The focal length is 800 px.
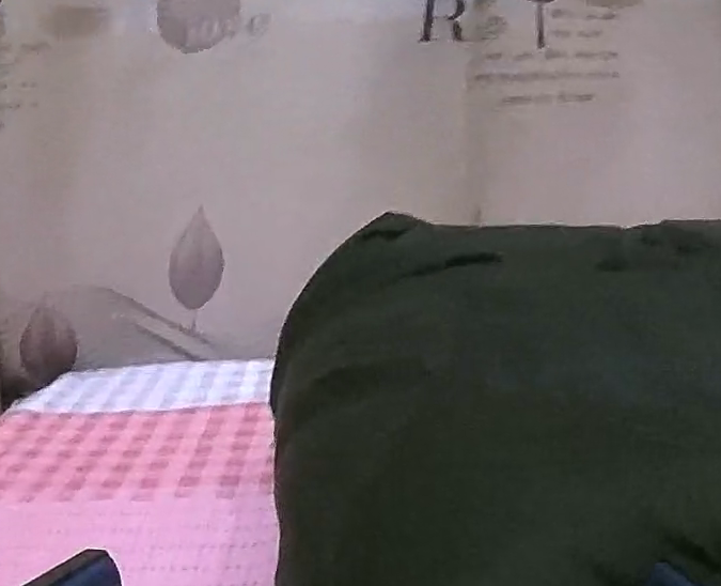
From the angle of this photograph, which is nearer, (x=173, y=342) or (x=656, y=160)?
(x=656, y=160)

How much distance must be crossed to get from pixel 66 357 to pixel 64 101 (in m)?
0.24

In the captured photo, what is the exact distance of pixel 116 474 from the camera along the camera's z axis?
0.44 metres

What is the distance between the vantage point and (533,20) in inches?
22.84

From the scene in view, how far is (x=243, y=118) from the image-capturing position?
0.68 m

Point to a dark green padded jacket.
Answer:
(610, 447)

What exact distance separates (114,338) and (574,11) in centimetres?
49.6

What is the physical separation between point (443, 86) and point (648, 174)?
18.7 centimetres

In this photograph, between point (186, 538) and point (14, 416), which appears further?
point (14, 416)

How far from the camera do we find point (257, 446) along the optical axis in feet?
1.58

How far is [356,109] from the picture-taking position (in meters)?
0.67

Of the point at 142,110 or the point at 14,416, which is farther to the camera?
the point at 142,110

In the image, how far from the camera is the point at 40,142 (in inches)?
25.25

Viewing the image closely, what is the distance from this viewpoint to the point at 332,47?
2.161 ft

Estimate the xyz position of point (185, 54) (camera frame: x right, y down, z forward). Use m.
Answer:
(-0.154, -0.211, 0.664)

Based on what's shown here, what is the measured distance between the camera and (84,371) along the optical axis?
0.72m

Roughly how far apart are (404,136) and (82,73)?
28.4 cm

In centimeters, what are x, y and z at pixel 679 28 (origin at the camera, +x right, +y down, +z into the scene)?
(26.2, -22.7, 60.0)
